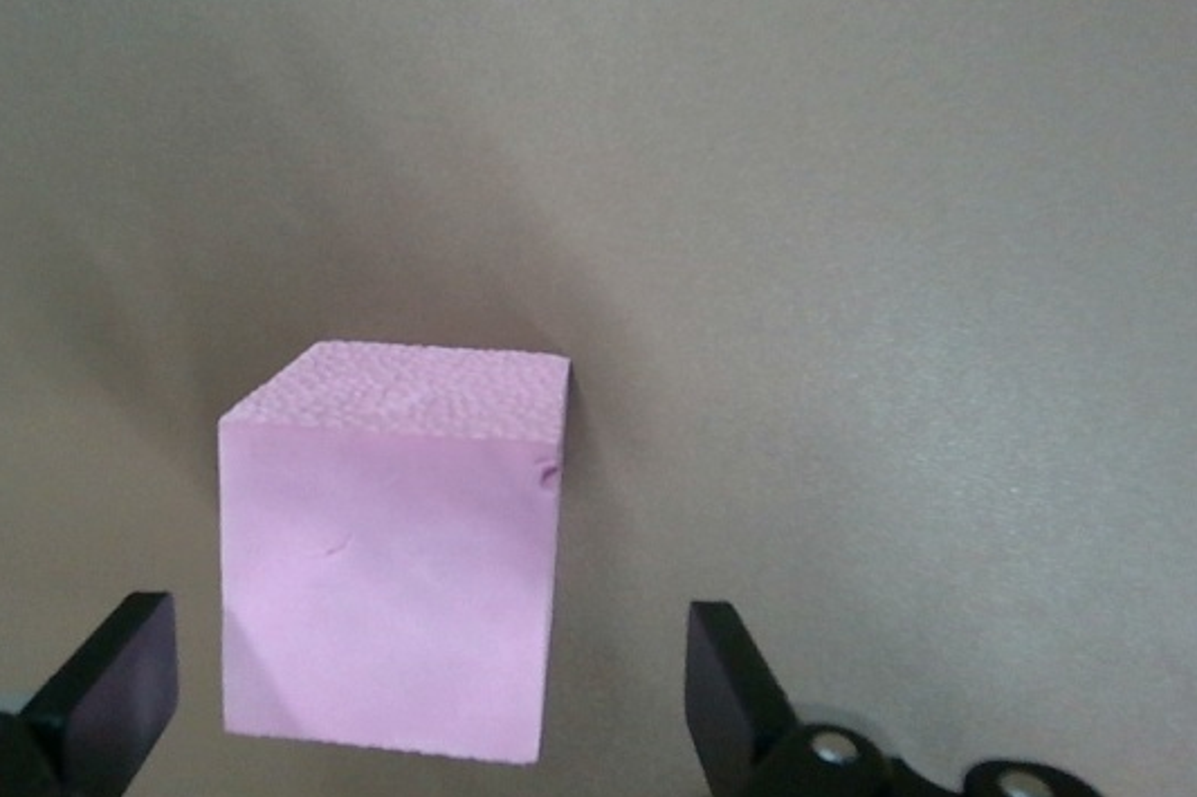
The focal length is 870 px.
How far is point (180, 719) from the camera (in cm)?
23.3
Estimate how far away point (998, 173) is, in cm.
18.4
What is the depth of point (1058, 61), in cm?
17.9
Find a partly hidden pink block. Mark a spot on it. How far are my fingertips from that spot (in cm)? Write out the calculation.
Where the fingertips would meet: pixel (432, 646), depth: about 16.4 cm
Partly hidden pink block: pixel (387, 470), depth: about 15.0 cm
Ahead = object depth - fingertip depth = 15.0 - 16.4 = -1.4 cm
Right of the fingertips: about -0.7 cm
Down from the fingertips: about -3.6 cm
Total distance = sqrt(ahead^2 + right^2 + down^2) = sqrt((-1.4)^2 + (-0.7)^2 + (-3.6)^2) = 3.9 cm
